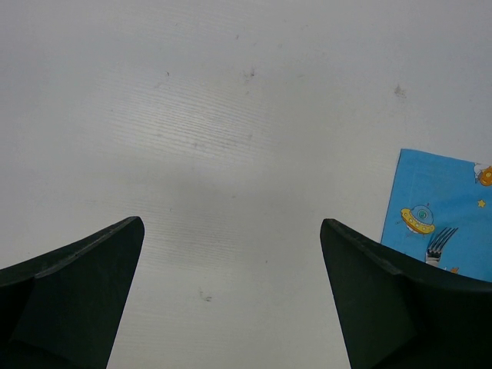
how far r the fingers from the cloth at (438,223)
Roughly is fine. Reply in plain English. Roughly 38 cm.
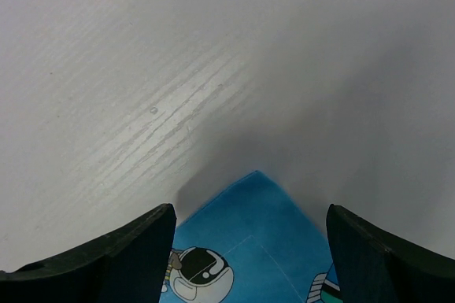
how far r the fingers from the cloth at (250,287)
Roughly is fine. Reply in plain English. Roughly 4 cm.
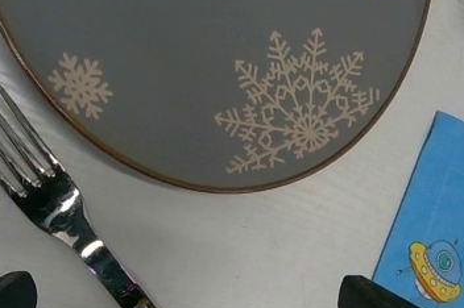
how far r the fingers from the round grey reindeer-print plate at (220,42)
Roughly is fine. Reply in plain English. Roughly 12 cm.
